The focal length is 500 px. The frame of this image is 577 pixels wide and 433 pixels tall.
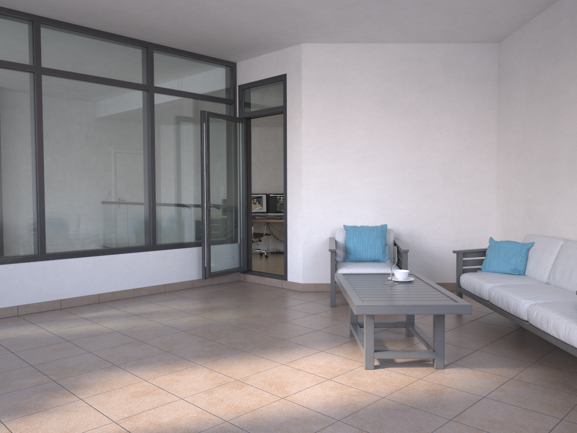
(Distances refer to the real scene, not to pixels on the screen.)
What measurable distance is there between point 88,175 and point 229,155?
5.80 ft

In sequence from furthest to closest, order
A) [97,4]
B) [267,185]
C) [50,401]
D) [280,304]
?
[267,185] > [280,304] > [97,4] > [50,401]

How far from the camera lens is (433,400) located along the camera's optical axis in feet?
9.10

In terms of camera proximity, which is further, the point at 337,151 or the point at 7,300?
the point at 337,151

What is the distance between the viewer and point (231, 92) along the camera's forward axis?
21.7ft

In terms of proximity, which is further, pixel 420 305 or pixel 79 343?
pixel 79 343

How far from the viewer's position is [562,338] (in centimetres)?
301

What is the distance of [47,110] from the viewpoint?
4.97 meters

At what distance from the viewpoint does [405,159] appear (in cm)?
585

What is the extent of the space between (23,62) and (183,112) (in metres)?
1.82

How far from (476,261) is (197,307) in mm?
2816

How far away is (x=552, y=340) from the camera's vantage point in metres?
3.13

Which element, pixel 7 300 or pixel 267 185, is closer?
pixel 7 300

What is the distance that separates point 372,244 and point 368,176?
0.91 meters

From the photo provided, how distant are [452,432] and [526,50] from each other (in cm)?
422

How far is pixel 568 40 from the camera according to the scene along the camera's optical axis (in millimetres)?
4379

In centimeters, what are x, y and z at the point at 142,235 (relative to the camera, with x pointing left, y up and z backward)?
(168, -22, -575)

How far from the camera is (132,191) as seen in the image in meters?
5.65

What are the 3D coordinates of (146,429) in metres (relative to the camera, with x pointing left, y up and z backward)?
(0.69, -1.04, -2.44)

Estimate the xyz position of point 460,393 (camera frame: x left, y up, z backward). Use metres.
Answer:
(-0.98, -1.01, -2.86)

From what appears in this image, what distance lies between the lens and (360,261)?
17.7 ft

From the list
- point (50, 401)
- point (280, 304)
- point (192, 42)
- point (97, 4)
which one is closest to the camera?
point (50, 401)

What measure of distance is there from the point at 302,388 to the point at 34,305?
10.5 feet
